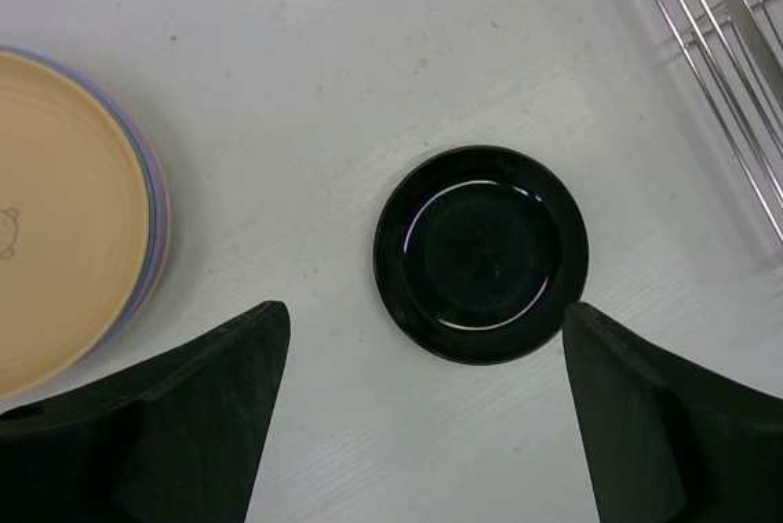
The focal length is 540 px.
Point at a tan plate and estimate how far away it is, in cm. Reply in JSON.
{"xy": [75, 211], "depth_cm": 31.2}
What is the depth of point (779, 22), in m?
0.41
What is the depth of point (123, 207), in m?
0.31
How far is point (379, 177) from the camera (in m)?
0.37
